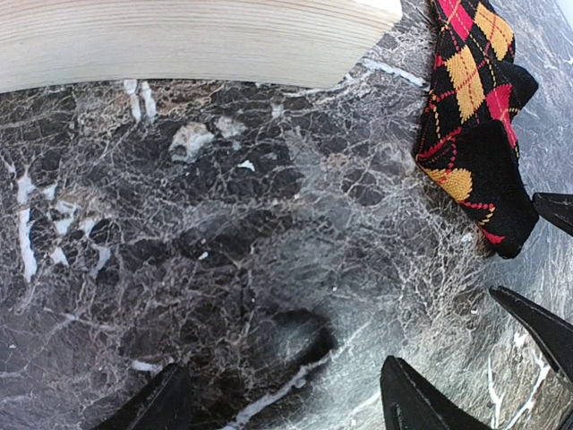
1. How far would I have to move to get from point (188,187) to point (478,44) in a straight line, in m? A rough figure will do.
Around 0.20 meters
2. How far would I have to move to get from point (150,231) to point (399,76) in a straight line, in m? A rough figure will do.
Around 0.13 meters
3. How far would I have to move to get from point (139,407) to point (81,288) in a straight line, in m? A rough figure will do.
Around 0.05 meters
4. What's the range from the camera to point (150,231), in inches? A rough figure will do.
Around 4 inches
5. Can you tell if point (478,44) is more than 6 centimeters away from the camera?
Yes
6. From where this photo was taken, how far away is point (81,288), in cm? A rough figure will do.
Around 9 centimeters
